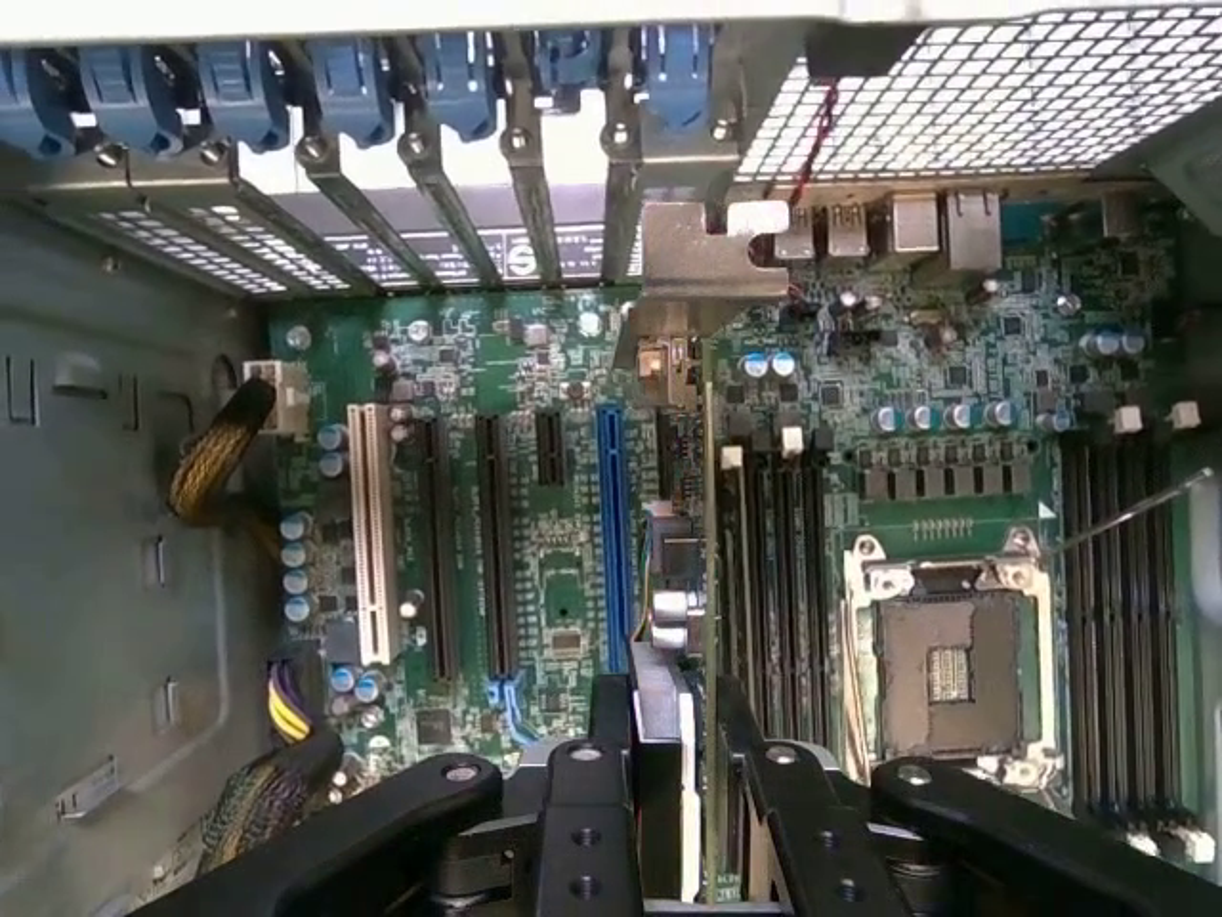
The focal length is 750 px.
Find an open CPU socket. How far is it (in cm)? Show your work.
Position in the image: (949, 667)
Endpoints: (844, 667), (1052, 657)
Apparent span = sqrt((1052 - 844)**2 + (667 - 657)**2) = 208 px
Real span ~ 7.6 cm
Depth = focal length * real span / apparent span = 750 * 7.6 / 208 = 27.4 cm
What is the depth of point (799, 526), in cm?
26.1
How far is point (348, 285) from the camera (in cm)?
24.3
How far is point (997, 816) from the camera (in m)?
0.091
